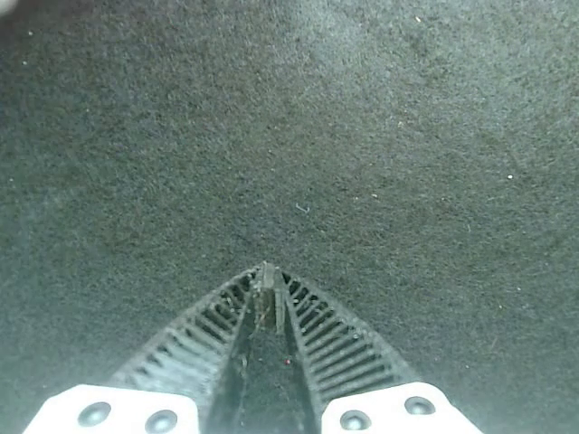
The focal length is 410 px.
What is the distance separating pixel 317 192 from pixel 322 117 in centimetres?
2.7

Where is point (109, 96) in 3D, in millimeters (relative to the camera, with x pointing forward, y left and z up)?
(157, 67, 44)

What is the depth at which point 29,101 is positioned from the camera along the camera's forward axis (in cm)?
15.6

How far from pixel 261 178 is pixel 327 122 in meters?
0.031

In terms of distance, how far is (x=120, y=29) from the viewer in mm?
156

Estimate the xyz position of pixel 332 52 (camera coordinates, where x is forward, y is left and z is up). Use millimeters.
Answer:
(150, -17, 58)

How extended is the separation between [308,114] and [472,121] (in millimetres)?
58

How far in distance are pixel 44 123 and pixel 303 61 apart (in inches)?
3.93

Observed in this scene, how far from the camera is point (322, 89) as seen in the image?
0.149m

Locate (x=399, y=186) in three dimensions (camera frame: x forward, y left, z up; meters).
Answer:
(0.145, -0.041, 0.009)

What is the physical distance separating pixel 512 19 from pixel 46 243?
189 mm

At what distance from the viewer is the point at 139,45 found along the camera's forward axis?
0.155 m

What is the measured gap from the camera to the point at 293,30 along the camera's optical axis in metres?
0.151

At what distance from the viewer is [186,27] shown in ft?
0.513

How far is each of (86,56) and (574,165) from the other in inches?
7.28

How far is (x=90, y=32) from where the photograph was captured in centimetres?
15.7

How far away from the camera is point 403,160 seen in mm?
146

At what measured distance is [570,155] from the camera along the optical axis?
148 millimetres
